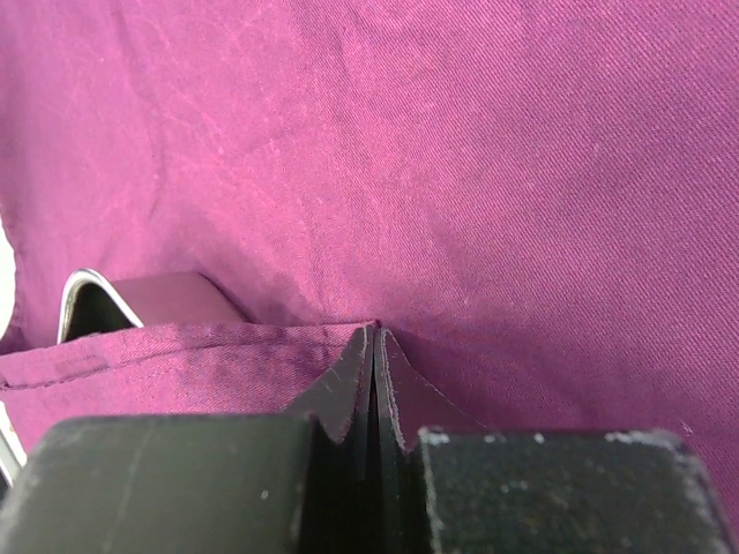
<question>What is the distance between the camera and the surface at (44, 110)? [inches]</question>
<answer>10.6in</answer>
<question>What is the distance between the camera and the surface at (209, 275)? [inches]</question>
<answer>7.8in</answer>
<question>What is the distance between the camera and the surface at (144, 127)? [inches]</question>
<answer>8.3in</answer>
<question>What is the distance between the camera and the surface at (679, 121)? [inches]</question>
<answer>3.7in</answer>
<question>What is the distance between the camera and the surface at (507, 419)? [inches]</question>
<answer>5.0in</answer>
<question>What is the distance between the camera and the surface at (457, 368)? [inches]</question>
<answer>5.3in</answer>
